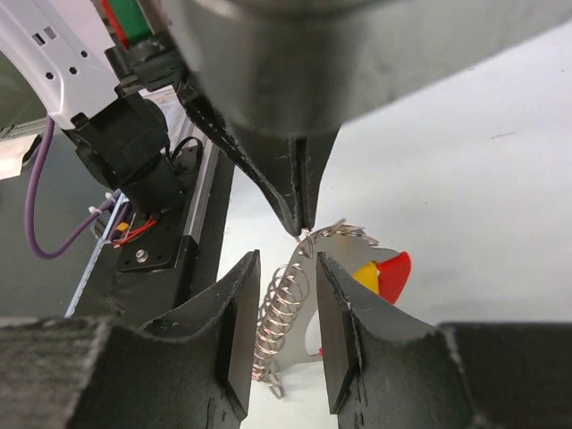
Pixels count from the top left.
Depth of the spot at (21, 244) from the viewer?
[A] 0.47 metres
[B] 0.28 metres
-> A
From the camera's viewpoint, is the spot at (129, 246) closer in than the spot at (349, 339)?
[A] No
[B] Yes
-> A
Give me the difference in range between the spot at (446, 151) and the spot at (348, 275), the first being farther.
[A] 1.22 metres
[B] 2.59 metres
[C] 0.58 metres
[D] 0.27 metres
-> D
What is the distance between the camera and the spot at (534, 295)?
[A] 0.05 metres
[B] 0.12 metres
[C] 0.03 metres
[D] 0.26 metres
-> D
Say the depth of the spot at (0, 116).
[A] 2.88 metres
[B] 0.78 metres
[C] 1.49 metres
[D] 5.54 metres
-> B
